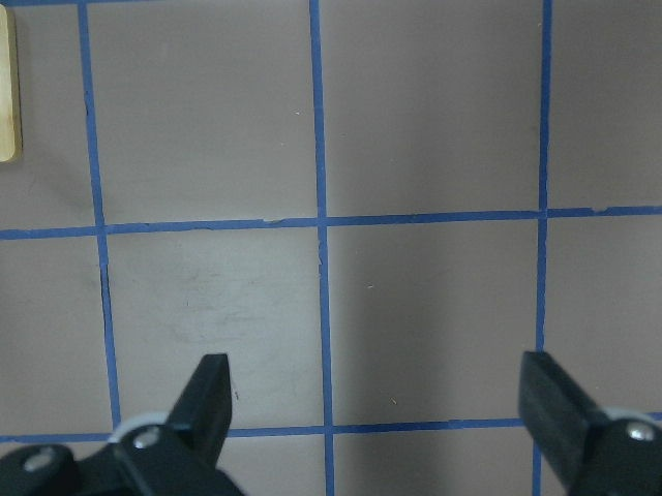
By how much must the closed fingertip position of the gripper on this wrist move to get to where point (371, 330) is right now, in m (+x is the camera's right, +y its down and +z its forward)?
(0.024, 0.054, 0.376)

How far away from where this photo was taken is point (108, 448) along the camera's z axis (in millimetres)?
100

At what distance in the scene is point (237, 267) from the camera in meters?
0.525

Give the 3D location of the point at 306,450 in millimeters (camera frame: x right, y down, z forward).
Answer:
(-37, 232, 550)

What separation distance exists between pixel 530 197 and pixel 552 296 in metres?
0.112

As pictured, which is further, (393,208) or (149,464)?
(393,208)

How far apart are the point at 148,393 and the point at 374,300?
10.77 inches

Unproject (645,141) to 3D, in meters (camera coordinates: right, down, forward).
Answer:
(0.328, -0.113, 0.515)

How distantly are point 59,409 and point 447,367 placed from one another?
43.8 cm

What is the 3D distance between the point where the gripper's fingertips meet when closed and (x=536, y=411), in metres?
0.051

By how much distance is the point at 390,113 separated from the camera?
20.03 inches

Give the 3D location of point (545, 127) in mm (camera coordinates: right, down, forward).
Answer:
(218, -126, 512)

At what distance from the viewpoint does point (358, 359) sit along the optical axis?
539 millimetres

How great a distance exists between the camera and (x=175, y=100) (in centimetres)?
50.4

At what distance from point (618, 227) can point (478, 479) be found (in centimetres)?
32.5

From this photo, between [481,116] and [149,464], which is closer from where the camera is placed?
[149,464]

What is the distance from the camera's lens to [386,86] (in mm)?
505

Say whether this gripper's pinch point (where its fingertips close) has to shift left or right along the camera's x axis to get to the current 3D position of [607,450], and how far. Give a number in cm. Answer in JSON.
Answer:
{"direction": "right", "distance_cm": 4.1}

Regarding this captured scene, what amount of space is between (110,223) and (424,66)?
372mm

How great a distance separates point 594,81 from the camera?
0.508 metres

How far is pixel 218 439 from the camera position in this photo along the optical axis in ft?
0.428

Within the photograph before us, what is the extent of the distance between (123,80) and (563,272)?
512 mm

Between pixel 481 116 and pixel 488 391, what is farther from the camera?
pixel 488 391

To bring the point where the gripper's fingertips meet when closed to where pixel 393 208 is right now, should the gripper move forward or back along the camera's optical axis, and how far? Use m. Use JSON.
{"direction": "forward", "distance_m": 0.361}

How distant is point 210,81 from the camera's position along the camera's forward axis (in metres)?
0.502
